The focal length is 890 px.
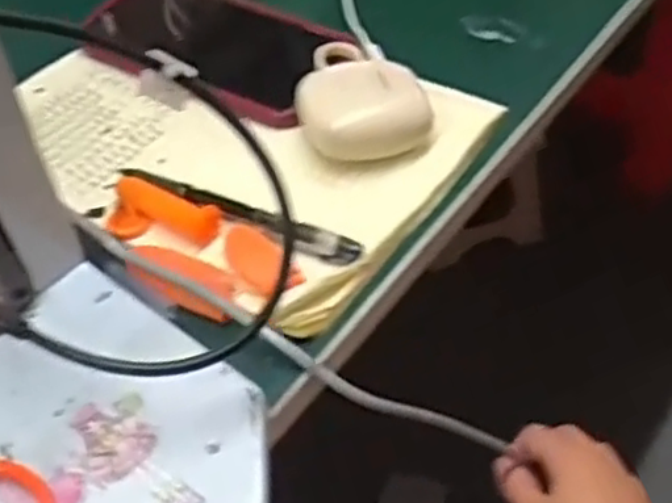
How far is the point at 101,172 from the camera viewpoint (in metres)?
0.47

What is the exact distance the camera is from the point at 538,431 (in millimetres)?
527

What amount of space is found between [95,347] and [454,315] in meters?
0.97

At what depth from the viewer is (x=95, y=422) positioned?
354 millimetres

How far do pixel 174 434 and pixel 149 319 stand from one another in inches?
2.43

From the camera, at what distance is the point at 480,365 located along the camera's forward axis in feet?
4.14

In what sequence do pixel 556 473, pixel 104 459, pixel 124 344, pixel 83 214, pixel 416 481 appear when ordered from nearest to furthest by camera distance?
pixel 104 459 < pixel 124 344 < pixel 83 214 < pixel 556 473 < pixel 416 481

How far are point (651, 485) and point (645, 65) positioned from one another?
583mm

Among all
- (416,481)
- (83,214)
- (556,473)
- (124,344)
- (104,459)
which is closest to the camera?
(104,459)

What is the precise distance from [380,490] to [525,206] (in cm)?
45.2

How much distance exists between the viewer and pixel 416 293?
1.34 meters

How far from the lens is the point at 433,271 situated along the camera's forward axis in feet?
4.39

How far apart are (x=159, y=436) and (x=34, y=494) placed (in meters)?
0.05

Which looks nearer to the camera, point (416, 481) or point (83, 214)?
point (83, 214)

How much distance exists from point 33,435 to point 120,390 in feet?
0.12

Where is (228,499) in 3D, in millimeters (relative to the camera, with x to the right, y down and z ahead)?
(-40, 92, 329)

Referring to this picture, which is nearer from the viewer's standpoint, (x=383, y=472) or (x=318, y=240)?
(x=318, y=240)

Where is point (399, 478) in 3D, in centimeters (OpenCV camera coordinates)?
(7.7, 27.6, 108.0)

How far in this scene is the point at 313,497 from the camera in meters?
1.07

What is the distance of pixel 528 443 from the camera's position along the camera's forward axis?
20.52 inches

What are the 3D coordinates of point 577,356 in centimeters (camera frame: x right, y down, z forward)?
(31.6, 13.7, 116.7)

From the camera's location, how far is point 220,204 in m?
0.43
